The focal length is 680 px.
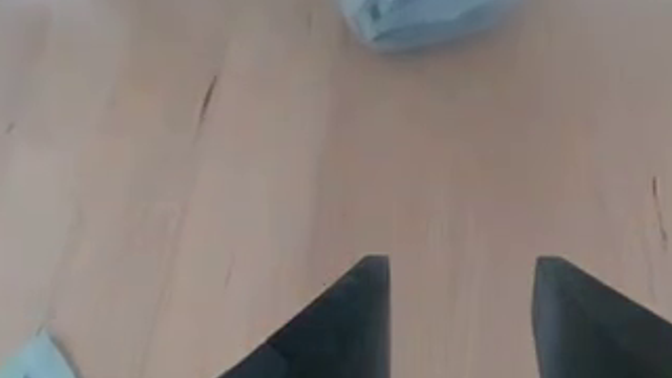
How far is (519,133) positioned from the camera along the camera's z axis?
0.237m

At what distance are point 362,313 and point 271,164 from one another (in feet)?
0.578

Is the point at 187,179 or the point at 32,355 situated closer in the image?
the point at 32,355

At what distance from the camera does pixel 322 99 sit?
0.874ft

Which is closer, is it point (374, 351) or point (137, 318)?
point (374, 351)

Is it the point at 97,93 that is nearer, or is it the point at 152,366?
the point at 152,366

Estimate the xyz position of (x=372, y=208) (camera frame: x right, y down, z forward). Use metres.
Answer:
(0.013, 0.007, 0.236)

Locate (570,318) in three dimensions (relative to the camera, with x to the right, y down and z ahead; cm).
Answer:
(3.0, 1.7, 8.5)

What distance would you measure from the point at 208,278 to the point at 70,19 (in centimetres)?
16.5

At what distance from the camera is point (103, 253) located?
0.838 feet

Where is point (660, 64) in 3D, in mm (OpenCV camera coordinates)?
(117, -45, 236)

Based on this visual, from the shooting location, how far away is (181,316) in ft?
0.766

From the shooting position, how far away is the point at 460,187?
0.759 feet

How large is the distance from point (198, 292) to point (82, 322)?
4.2cm

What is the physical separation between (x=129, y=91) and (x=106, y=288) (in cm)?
9.1

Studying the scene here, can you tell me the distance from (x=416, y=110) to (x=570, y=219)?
0.232 ft

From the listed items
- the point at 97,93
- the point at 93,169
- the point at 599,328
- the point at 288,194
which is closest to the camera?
the point at 599,328

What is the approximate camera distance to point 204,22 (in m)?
0.307

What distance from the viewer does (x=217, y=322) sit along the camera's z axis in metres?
0.229

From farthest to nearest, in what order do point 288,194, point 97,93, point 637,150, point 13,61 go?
point 13,61
point 97,93
point 288,194
point 637,150

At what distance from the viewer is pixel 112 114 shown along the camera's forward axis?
0.291 metres

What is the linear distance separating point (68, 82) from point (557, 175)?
21.3 centimetres

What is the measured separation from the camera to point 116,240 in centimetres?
25.7
